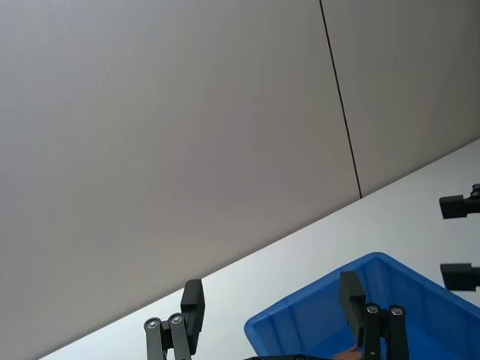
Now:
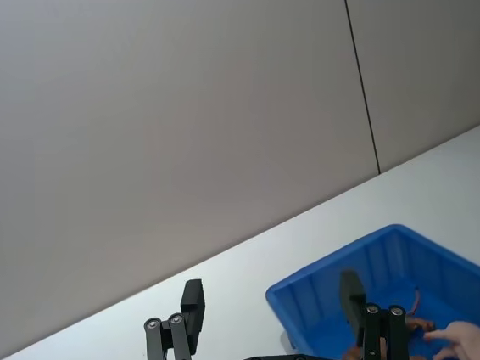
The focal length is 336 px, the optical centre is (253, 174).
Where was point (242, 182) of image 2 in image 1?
[222, 207]
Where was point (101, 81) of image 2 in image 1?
[79, 102]
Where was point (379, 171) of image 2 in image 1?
[360, 195]
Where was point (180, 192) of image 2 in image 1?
[158, 216]
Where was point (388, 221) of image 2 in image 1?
[370, 248]
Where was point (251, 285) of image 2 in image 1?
[230, 315]
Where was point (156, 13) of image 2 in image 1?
[138, 36]
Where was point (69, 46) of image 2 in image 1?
[46, 66]
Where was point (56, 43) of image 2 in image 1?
[33, 63]
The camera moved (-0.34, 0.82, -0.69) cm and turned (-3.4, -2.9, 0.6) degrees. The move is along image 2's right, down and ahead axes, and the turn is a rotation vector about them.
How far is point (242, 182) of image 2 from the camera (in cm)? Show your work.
Match in image 1: (222, 207)
Lens distortion: small
Corrected for the turn = (222, 207) rotated by (3.4, 2.9, -0.6) degrees = (239, 187)
Disparity in y = 187 - 182 = 5 px, too small to triangulate
Depth ~ 58.8 cm
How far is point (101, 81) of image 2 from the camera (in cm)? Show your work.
Match in image 1: (79, 102)
Lens distortion: small
Corrected for the turn = (79, 102) rotated by (3.4, 2.9, -0.6) degrees = (97, 85)
Disparity in x = 97 - 101 = -4 px, too small to triangulate
Depth ~ 47.8 cm
